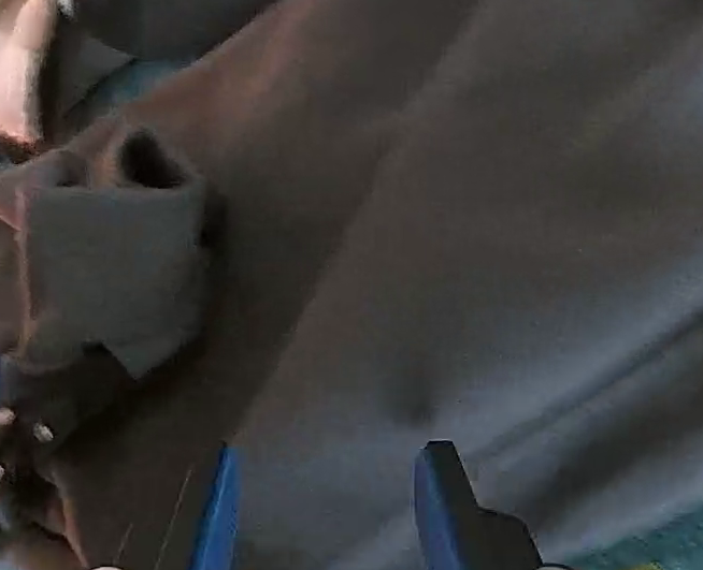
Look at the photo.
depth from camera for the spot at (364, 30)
18.4 centimeters
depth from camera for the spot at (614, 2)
13.2 centimeters
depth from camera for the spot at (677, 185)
11.4 centimeters
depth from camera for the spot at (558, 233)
12.6 centimeters
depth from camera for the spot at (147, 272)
17.5 centimeters
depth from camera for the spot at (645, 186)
11.8 centimeters
